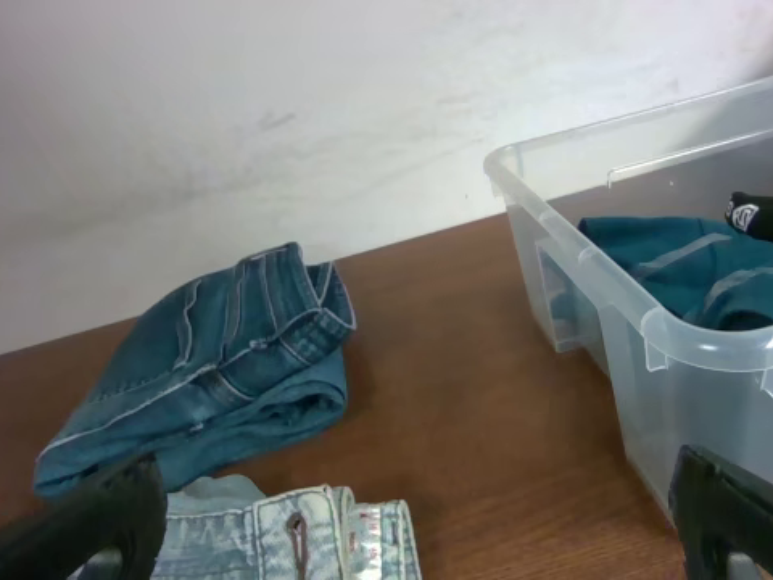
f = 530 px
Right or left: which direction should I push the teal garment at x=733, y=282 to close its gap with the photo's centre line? left
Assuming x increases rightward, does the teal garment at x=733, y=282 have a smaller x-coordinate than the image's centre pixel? no
